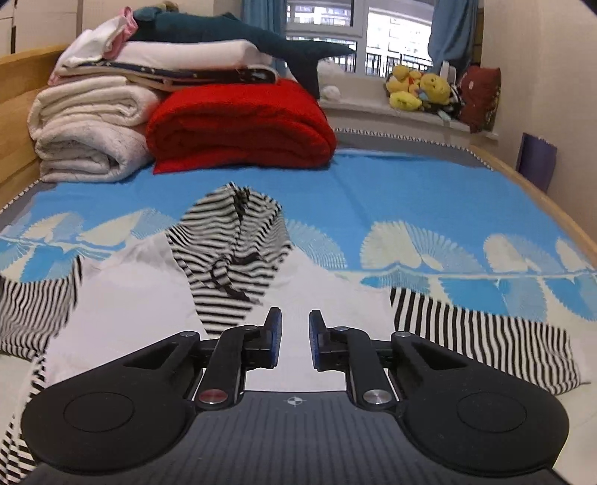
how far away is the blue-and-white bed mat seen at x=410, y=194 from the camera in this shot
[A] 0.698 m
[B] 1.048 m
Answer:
[A]
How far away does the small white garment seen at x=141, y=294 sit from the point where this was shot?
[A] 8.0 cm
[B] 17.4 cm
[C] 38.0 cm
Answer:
[C]
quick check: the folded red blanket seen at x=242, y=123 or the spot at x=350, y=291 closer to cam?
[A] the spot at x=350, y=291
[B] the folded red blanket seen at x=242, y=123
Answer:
[A]
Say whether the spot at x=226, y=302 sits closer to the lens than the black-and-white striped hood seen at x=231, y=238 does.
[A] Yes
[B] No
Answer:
[A]
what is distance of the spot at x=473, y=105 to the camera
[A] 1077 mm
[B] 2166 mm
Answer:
[A]
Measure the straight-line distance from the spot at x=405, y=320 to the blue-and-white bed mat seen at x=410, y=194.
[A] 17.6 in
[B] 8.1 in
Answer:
[A]
